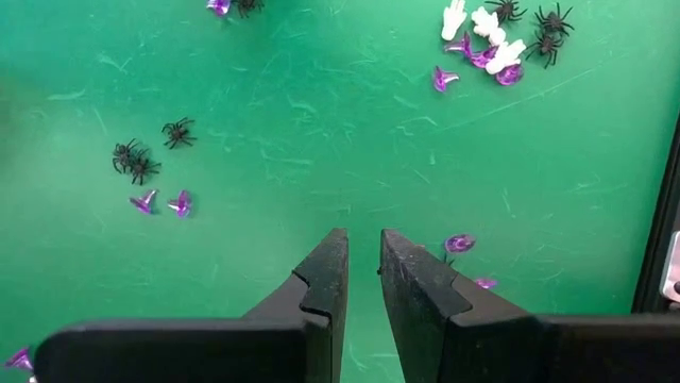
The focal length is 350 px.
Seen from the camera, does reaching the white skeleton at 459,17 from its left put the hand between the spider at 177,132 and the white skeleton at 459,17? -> Yes.
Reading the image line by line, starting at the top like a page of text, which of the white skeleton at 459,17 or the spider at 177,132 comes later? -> The spider.
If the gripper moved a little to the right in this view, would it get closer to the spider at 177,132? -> No.
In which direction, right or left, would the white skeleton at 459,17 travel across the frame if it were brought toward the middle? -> Left.
